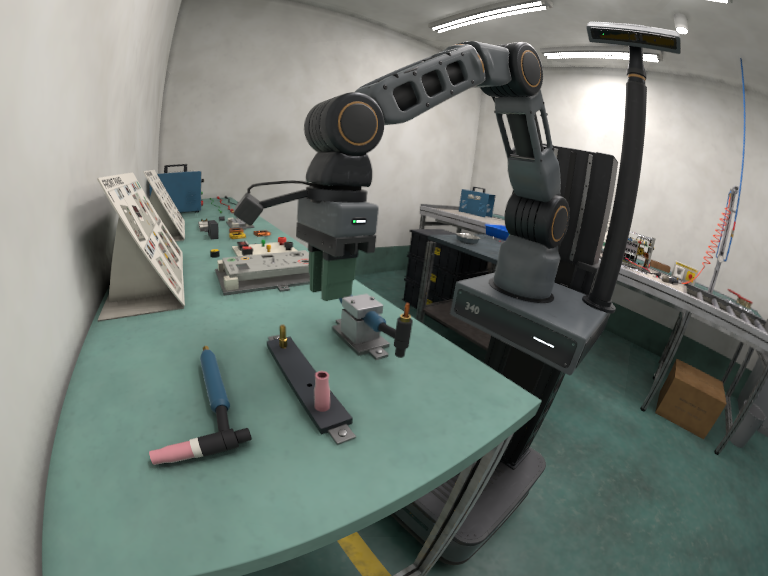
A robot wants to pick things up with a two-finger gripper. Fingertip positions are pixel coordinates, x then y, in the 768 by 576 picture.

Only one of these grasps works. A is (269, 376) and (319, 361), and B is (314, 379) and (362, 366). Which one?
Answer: A

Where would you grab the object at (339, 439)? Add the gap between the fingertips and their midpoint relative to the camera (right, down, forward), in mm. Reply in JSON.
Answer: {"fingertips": [[278, 391], [331, 377]], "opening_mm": 77, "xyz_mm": [-103, 126, 394]}

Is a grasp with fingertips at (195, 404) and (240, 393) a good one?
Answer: Yes

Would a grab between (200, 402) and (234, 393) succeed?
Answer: Yes

